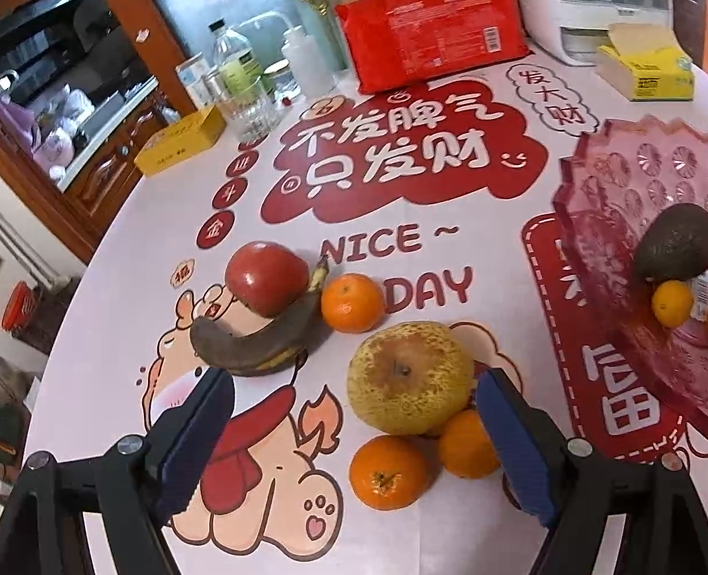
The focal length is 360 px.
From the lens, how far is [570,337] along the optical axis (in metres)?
0.21

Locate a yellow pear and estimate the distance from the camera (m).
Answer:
(410, 377), 0.176 m

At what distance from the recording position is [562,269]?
240mm

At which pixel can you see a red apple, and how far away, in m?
[267,277], 0.258 m

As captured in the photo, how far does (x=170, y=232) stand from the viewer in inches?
17.57

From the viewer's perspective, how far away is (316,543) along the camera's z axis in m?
0.18

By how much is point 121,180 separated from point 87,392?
1.36m

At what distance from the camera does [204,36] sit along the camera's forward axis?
1.820 feet

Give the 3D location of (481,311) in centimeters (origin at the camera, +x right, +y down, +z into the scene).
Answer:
(9.1, 1.7, 24.5)

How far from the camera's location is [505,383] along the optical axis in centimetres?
10.3

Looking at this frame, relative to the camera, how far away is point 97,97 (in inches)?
56.10

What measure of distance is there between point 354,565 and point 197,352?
0.20 meters

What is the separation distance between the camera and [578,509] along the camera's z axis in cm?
5.1

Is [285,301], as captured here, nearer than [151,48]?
Yes

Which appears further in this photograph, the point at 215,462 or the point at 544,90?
the point at 544,90

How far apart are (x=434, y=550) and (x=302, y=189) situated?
0.37m

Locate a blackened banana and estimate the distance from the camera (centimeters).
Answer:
(260, 344), 25.3 centimeters

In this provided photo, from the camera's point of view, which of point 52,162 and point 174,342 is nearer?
point 174,342

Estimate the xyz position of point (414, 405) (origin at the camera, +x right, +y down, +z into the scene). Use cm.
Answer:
(3.0, 5.9, 17.1)

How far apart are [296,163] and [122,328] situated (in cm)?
30.0
